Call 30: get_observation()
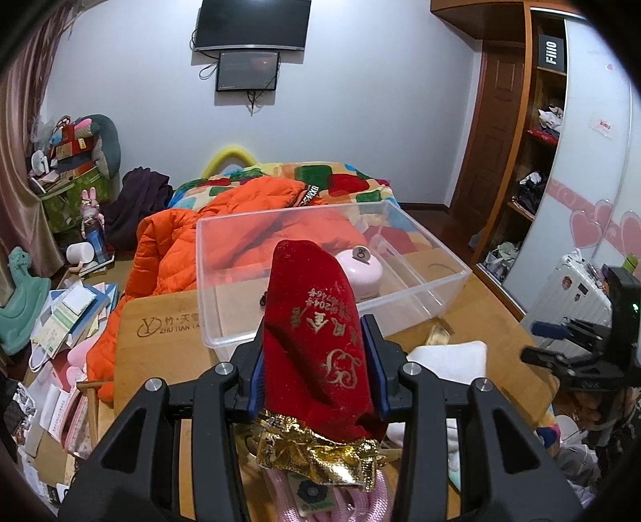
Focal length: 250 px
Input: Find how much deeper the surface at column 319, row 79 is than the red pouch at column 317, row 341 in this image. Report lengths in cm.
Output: 133.4
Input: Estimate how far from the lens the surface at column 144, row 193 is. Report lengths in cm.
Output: 75.0
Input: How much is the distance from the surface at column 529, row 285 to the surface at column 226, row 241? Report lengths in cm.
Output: 159.7
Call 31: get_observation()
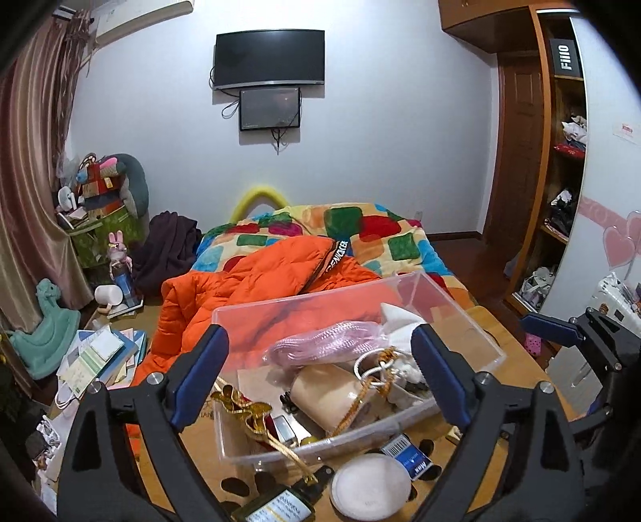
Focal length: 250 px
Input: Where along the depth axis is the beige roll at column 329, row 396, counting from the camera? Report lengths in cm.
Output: 17.6
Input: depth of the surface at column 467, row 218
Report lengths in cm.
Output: 221.5
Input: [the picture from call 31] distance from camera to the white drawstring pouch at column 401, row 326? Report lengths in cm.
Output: 21.4
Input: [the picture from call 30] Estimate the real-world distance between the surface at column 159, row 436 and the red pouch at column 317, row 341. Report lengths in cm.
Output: 6.0
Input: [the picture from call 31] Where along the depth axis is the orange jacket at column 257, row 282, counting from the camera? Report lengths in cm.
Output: 35.7
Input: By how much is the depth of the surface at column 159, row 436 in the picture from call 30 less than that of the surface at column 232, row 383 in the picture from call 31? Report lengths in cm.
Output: 19.4
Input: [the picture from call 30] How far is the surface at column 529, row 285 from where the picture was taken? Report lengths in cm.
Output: 108.0
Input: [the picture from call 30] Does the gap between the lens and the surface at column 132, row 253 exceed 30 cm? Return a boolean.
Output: true
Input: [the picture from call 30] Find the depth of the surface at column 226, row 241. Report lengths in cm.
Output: 26.9
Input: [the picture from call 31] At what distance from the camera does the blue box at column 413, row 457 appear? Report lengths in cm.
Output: 15.9
